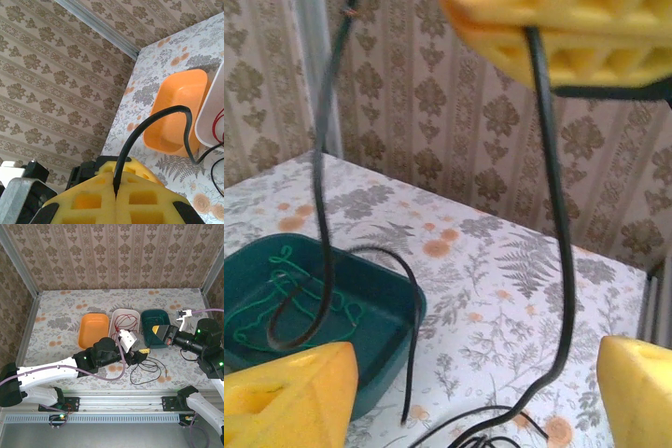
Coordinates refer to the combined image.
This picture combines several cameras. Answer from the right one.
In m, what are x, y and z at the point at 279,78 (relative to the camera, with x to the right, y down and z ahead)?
(-0.317, -0.274, 0.701)

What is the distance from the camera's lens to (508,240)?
1.953 ft

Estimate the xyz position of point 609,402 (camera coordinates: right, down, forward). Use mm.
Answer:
(39, 44, 86)

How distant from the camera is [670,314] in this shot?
48.7 cm

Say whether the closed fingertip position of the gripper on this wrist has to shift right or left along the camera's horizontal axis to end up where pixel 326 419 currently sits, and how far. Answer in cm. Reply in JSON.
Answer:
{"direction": "left", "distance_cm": 3.3}

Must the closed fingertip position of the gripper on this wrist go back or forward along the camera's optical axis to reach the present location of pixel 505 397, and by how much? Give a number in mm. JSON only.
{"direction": "forward", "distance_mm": 288}

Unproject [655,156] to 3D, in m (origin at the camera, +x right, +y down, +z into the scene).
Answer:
(0.306, -0.098, 0.515)

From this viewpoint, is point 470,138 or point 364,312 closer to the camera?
point 364,312

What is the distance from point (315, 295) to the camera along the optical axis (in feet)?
1.553

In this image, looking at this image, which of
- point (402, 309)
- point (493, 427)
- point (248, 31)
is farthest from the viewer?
point (248, 31)

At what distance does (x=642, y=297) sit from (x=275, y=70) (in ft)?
2.420

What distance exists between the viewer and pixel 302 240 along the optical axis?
471 mm

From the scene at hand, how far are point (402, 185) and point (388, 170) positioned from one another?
117 mm

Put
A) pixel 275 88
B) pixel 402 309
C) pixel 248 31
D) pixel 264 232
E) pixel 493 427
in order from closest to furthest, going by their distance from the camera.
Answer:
pixel 493 427, pixel 402 309, pixel 264 232, pixel 248 31, pixel 275 88

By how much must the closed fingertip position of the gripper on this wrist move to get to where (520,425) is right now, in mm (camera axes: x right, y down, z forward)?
(65, 168, 266)

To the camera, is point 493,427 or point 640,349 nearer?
point 640,349

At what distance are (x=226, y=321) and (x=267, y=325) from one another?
4.3 cm

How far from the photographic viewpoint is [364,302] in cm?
46.6

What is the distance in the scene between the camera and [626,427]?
76mm

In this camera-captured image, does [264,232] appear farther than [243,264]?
Yes

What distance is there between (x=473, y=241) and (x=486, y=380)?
23.8cm

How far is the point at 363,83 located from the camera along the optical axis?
72.6 centimetres

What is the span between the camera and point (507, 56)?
80mm

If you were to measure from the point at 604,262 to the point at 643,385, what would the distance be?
0.539 meters

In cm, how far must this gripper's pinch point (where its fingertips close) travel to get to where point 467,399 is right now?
32.3

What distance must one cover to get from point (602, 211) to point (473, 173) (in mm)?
245

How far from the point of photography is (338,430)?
0.085m
